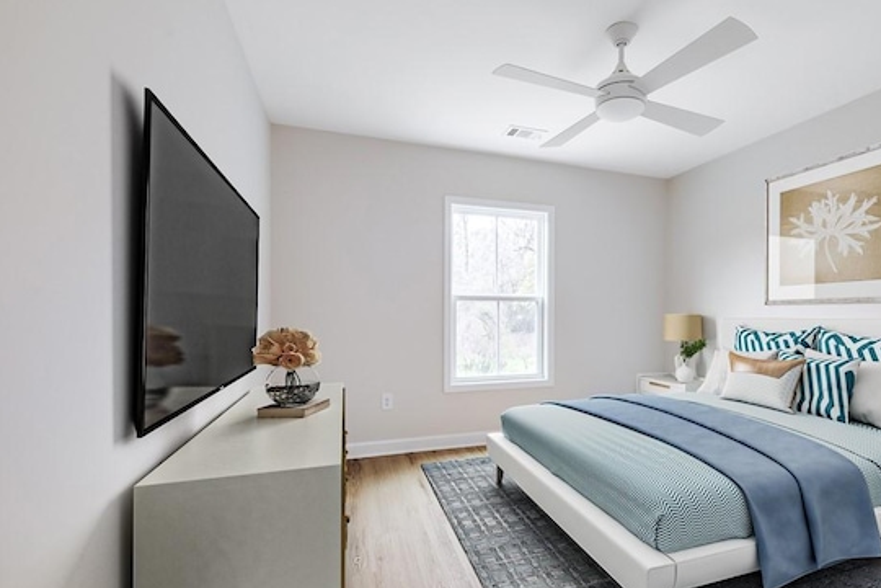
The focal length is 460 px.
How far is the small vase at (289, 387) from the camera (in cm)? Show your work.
Edge pixels: (264, 387), (320, 387)
Actual size ≈ 22.9 cm
Size in pixels = 320 - 264 = 56 px
Depth = focal length * actual size / size in pixels = 460 * 22.9 / 56 = 188.1 cm
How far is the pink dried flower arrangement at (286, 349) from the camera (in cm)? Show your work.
Edge pixels: (252, 349), (319, 349)
Actual size ≈ 27.2 cm
Size in pixels = 319 - 252 = 67 px
Depth = focal length * actual size / size in pixels = 460 * 27.2 / 67 = 186.7 cm
